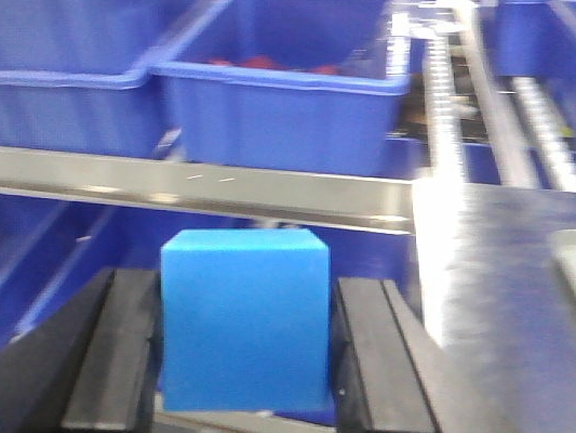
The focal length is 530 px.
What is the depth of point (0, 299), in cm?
109.1
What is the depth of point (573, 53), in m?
0.849
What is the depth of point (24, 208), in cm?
139.0
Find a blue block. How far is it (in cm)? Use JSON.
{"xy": [244, 330], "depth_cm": 11.1}
